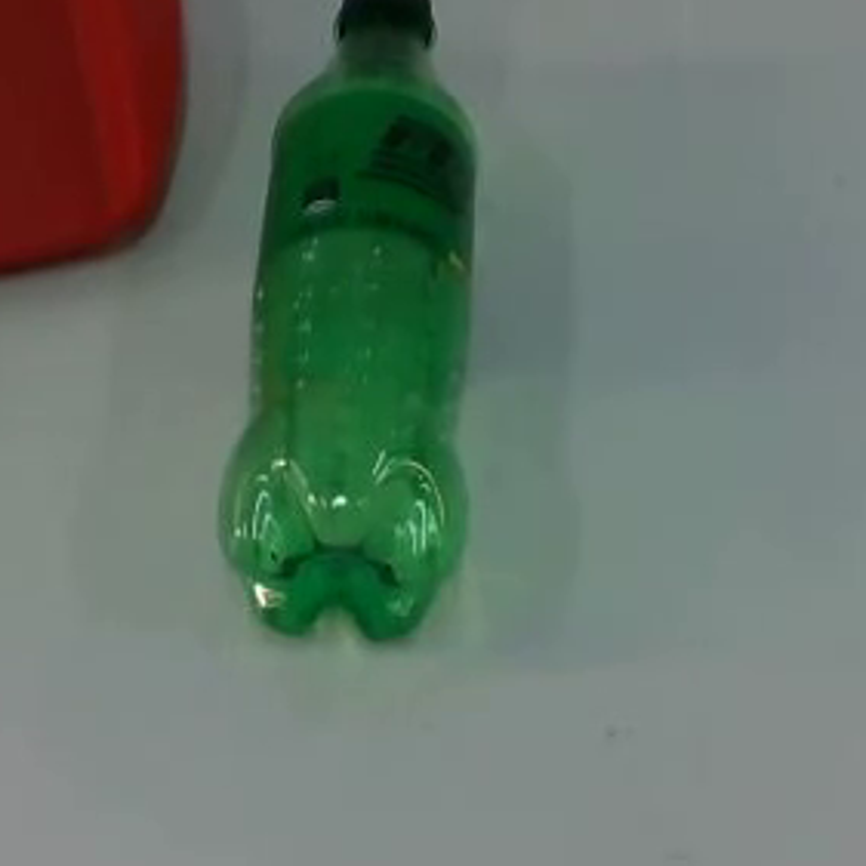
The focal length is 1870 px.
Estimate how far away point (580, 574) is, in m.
0.496
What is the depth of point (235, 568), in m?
0.468
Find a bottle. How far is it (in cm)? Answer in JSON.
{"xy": [346, 482], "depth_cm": 45.4}
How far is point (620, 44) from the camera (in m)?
0.641
